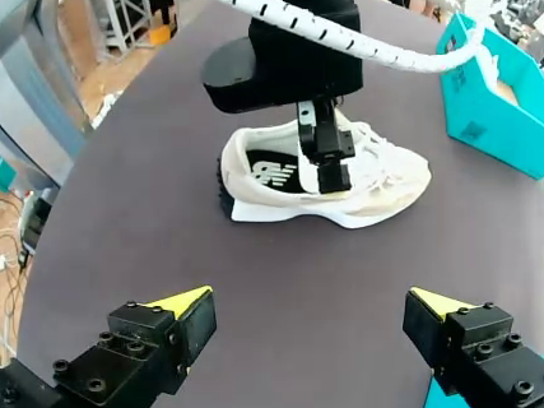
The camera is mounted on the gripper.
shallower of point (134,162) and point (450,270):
Point (450,270).
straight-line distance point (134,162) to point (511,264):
66.4 centimetres.
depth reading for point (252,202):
31.9 centimetres.
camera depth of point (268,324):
30.4 centimetres.
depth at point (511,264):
32.3 centimetres.
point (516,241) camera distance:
33.8 centimetres.
